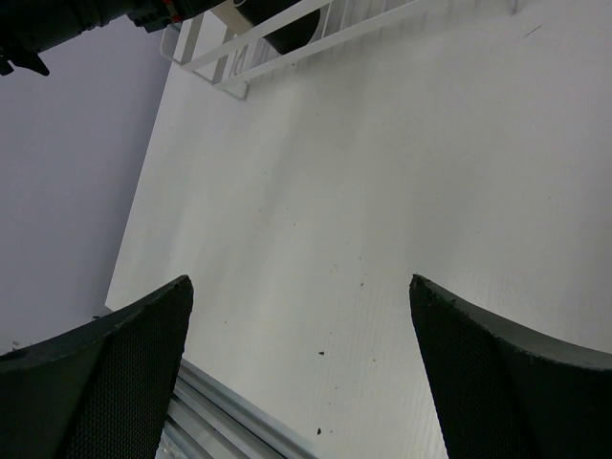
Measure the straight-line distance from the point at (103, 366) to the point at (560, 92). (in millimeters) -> Around 319 mm
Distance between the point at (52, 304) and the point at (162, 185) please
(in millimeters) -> Around 354 mm
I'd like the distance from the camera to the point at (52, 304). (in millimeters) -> Around 781 mm
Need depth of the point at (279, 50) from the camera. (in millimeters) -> Around 454 mm
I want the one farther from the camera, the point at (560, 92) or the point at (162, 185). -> The point at (162, 185)
